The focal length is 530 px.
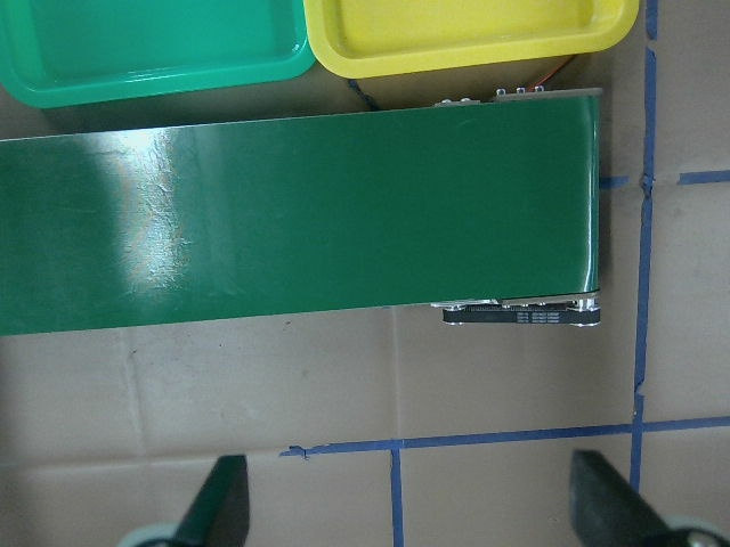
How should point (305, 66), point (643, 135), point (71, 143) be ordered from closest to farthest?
point (71, 143)
point (305, 66)
point (643, 135)

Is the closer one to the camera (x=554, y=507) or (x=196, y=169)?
(x=196, y=169)

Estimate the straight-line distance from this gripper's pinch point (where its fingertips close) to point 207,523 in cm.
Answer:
6.7

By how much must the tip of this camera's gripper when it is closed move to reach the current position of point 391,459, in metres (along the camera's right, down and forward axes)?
(0.009, 0.126, 0.357)

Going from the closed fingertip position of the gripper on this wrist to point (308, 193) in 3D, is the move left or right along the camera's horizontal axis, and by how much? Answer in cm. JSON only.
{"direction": "left", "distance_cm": 5.8}

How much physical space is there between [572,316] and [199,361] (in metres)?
0.333

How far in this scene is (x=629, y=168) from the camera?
0.464m

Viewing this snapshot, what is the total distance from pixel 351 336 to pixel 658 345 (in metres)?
0.291

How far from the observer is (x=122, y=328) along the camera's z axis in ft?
1.596

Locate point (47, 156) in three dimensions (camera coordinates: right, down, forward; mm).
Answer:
(-238, -83, 385)

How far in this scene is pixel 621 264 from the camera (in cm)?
48.1

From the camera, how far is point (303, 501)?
1.722ft

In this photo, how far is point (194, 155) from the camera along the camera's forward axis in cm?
38.9

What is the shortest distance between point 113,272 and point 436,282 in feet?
0.814

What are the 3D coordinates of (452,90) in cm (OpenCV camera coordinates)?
(6.9, -15.4, 45.1)

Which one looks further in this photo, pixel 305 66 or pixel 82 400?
pixel 82 400

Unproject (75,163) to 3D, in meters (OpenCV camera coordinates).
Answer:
(-0.218, -0.078, 0.387)

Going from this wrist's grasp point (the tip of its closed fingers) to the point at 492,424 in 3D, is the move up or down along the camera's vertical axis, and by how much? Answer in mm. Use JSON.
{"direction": "down", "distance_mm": 90}

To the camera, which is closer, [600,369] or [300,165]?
[300,165]

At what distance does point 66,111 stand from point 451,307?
0.366 meters

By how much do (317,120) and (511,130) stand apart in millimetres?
143

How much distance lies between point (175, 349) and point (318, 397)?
14.1 cm

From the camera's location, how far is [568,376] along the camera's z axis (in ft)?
1.650

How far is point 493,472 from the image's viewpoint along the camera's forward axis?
52.2 cm

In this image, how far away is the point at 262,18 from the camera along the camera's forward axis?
0.434 metres

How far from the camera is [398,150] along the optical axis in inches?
15.37

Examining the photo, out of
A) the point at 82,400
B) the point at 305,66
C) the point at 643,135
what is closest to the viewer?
the point at 305,66
